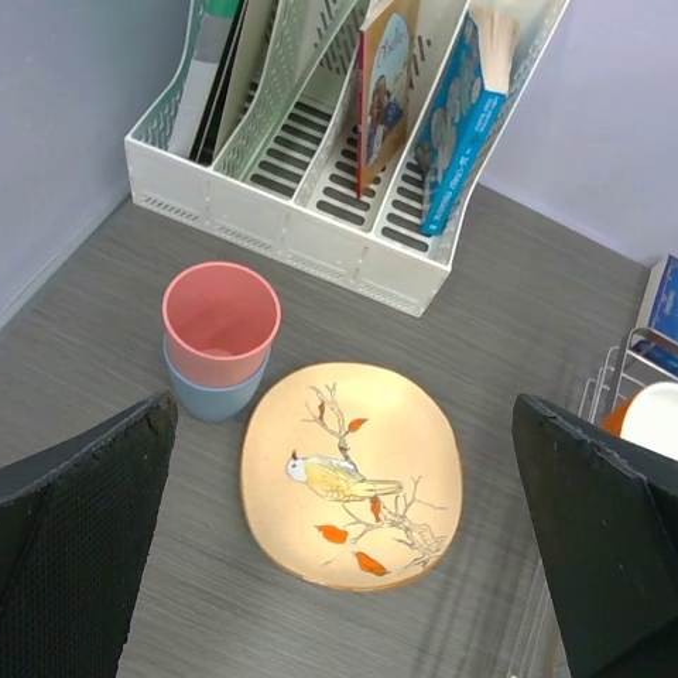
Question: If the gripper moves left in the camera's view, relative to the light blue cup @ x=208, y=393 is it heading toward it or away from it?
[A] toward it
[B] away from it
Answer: [A] toward it

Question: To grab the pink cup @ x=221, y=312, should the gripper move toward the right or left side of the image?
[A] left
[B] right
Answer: [A] left

